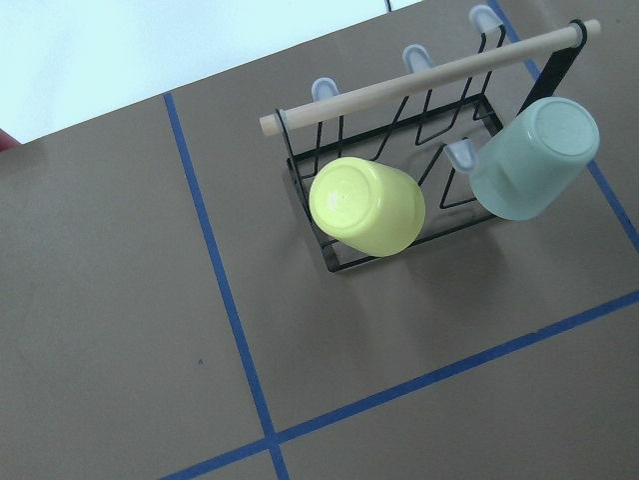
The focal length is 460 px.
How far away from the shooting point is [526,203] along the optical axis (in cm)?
37.3

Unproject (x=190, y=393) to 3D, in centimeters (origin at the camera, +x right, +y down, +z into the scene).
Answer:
(-12.6, 14.7, 45.2)

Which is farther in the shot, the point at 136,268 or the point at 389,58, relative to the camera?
the point at 389,58

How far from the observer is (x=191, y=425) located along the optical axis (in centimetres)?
44.3

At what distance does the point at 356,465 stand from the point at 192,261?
0.258 metres

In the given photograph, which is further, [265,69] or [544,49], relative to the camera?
[265,69]

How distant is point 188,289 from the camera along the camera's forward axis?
482 millimetres

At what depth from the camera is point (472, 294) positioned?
460mm

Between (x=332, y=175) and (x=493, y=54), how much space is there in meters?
0.141

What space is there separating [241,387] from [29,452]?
0.704 ft

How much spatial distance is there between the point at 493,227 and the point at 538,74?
0.195 m

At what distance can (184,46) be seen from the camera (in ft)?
2.272

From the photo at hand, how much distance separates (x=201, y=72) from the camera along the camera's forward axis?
26.67 inches

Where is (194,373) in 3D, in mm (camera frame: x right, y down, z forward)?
(-123, 130, 457)

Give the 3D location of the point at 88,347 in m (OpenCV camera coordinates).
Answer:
(-0.235, 0.107, 0.472)

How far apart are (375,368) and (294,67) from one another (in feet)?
1.170

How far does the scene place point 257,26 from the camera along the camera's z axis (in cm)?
69.4

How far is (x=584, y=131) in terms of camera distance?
0.331m

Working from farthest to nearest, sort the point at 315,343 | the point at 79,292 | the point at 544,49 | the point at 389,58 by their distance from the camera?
1. the point at 389,58
2. the point at 79,292
3. the point at 315,343
4. the point at 544,49

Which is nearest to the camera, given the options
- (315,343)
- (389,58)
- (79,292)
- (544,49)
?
(544,49)

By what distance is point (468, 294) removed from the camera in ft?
1.511

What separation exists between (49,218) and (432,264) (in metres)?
0.422

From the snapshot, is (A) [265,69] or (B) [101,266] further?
(A) [265,69]
